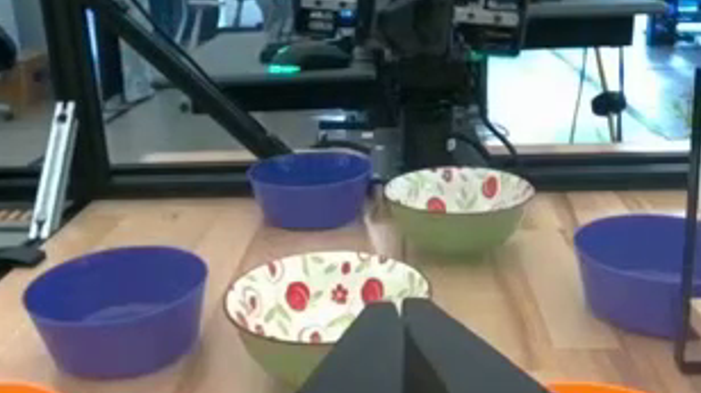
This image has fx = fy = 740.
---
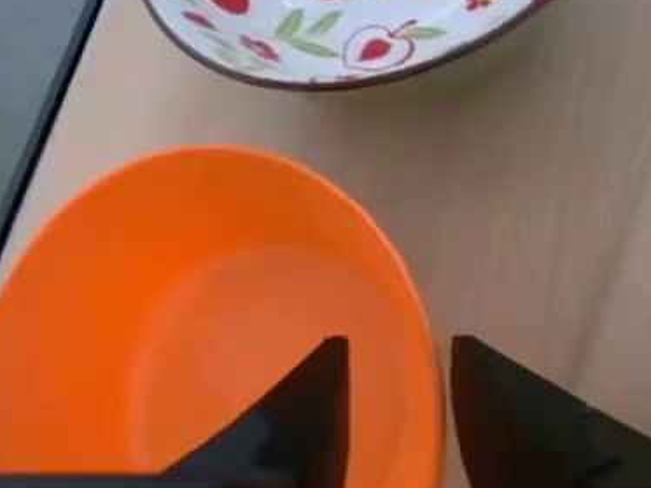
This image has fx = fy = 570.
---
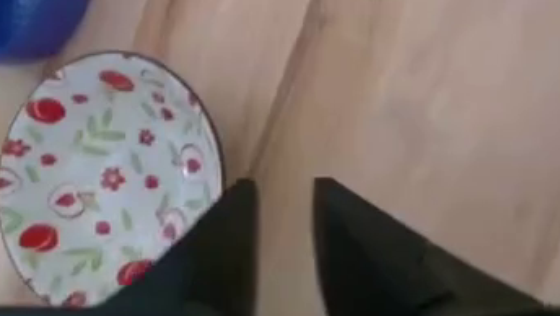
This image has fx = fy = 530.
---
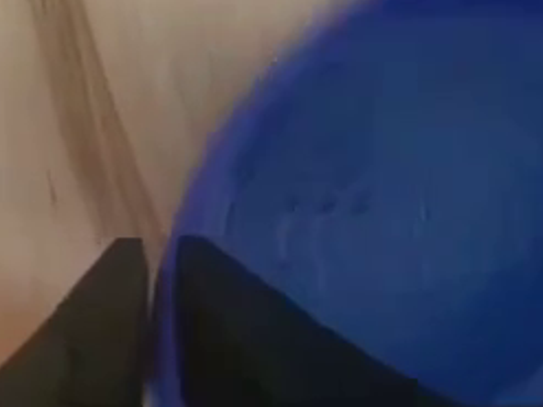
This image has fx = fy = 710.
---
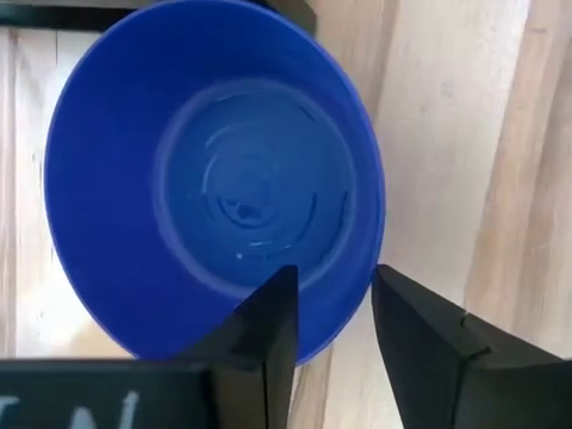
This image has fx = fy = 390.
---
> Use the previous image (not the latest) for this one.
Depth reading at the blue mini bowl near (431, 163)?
15.0 cm
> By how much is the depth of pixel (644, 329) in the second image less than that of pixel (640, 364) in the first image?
27.5 cm
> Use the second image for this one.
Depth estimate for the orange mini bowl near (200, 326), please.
15.9 cm
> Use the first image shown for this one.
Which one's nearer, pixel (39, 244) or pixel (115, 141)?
pixel (39, 244)
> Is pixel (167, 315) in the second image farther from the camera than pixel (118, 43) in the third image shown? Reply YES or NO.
NO
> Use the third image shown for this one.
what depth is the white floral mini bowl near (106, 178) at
28.9 cm
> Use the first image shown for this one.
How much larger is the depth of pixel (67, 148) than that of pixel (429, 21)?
14.5 cm
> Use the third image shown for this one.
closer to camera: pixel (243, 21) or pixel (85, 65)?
pixel (85, 65)
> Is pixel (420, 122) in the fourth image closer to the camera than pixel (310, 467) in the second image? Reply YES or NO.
NO
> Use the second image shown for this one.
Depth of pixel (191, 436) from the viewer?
15.7 cm
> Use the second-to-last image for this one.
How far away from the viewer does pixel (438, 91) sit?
14.6 cm
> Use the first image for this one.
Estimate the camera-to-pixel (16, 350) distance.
48.7 cm
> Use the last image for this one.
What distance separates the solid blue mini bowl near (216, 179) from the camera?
16.4 cm
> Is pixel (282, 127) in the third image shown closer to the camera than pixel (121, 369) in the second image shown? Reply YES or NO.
NO
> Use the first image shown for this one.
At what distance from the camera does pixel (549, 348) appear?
46.4 cm
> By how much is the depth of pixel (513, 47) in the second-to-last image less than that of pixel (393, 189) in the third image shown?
10.5 cm
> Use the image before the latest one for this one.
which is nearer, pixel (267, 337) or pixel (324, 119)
pixel (267, 337)
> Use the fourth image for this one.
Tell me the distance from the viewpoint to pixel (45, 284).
14.1 cm
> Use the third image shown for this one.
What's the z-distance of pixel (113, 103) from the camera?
26.0 cm
